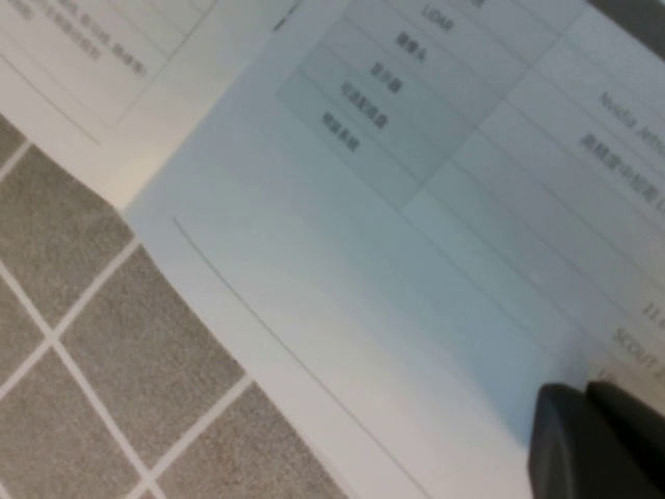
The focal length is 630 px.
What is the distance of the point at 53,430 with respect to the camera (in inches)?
6.63

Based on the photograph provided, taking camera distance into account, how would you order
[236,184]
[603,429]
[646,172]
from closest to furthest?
[603,429]
[646,172]
[236,184]

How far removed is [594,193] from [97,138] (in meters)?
0.12

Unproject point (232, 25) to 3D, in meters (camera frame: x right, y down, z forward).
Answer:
(-0.024, -0.057, 0.151)

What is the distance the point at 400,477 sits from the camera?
5.20 inches

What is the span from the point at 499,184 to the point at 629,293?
0.03 metres

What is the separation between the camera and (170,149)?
6.13 inches

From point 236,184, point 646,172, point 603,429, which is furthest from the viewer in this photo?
point 236,184

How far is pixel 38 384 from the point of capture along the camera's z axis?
6.73 inches

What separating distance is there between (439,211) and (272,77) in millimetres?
51

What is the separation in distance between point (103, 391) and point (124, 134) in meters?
0.07

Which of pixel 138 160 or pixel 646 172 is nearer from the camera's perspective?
pixel 646 172

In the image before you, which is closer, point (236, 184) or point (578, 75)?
point (578, 75)

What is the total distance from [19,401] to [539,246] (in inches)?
5.54

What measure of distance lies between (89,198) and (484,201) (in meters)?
0.10

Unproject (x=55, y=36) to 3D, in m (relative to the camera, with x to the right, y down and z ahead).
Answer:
(-0.073, -0.060, 0.169)

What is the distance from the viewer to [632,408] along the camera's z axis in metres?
0.10

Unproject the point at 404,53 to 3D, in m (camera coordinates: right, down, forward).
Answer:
(0.016, -0.045, 0.135)

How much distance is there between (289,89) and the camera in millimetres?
145

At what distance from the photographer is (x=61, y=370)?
0.553 feet

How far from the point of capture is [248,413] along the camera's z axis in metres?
0.15

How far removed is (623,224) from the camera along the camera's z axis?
11.9 cm

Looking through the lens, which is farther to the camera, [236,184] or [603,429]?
[236,184]
